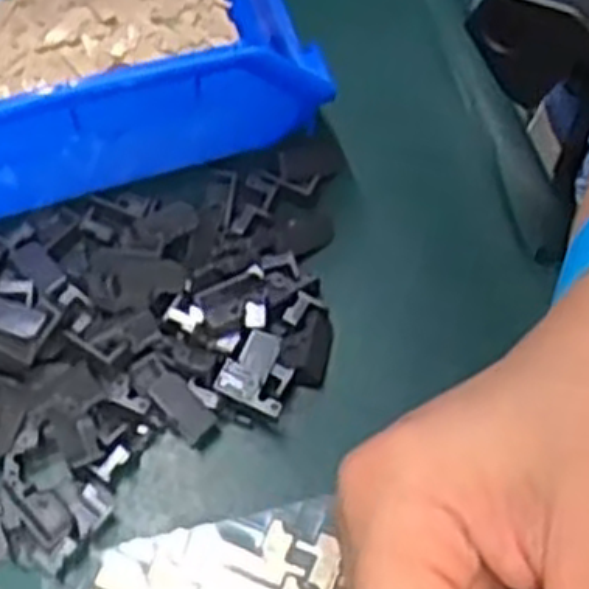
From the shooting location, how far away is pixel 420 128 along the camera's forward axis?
38.2 cm

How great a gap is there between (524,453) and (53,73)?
0.770 ft

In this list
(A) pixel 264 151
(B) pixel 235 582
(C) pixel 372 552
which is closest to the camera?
(C) pixel 372 552

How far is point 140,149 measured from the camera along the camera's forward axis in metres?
0.346

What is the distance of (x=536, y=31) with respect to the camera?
0.919ft

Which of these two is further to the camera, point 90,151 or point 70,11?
point 70,11

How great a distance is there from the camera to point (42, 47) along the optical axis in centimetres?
37.4

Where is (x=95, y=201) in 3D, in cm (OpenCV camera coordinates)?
(-6.5, -3.0, 35.2)

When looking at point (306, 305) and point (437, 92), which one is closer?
point (306, 305)

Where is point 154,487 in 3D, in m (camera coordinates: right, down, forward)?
(-0.041, 0.057, 0.324)

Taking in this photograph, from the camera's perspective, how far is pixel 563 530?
19.7 cm

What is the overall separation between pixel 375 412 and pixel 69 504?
0.095 metres

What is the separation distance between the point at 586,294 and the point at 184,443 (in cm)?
14.1

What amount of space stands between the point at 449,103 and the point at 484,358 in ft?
0.297

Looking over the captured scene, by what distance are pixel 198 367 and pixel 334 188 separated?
81 mm

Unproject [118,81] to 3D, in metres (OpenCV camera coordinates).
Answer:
(-0.048, -0.058, 0.298)

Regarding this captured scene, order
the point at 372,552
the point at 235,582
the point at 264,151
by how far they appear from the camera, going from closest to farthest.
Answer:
the point at 372,552 < the point at 235,582 < the point at 264,151

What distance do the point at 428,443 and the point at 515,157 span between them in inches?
7.26

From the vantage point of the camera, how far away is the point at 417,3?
39.7 centimetres

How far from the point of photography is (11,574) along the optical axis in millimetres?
311

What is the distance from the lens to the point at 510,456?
0.648 feet

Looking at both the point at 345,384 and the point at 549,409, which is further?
the point at 345,384

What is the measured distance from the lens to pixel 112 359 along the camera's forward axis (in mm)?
319
